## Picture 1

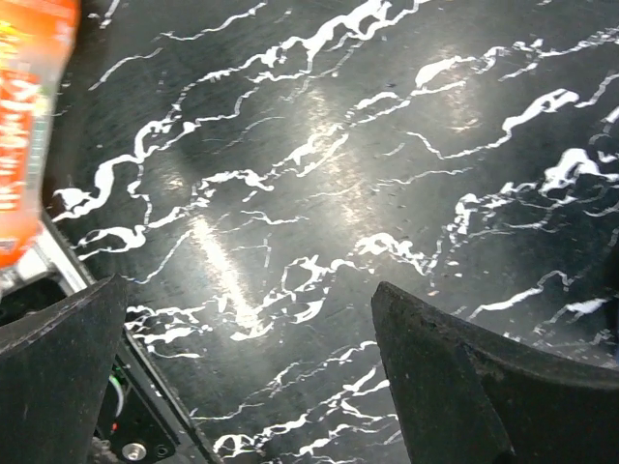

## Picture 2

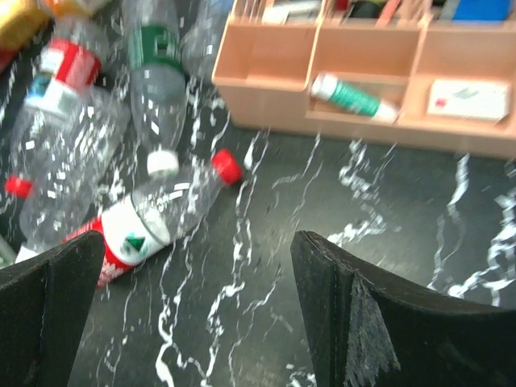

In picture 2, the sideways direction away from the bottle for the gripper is right.
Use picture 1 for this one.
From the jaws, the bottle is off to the left as seen in the photo.
